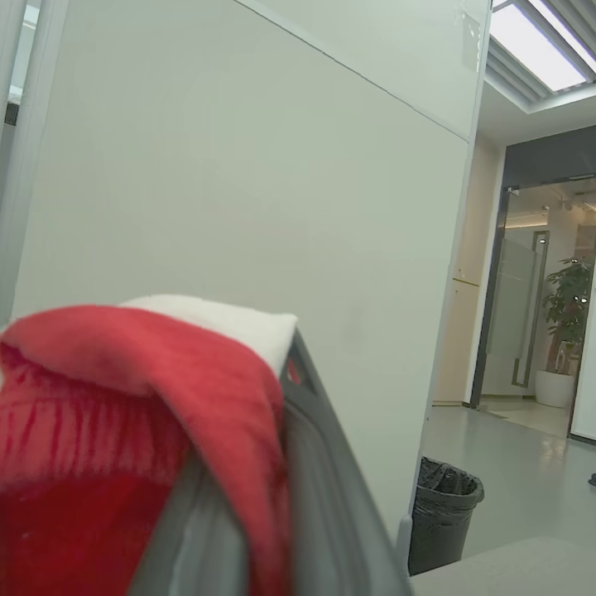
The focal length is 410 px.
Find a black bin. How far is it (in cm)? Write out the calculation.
Location: (448, 502)
Edge pixels: (412, 515), (468, 524)
Apparent size = sqrt((468 - 412)^2 + (524 - 515)^2) = 57 px
Physical size: about 14.9 cm
Depth = focal length * physical size / apparent size = 410 * 14.9 / 57 = 107.2 cm
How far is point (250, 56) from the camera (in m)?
0.74
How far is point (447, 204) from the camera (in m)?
1.05
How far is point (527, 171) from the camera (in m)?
3.99
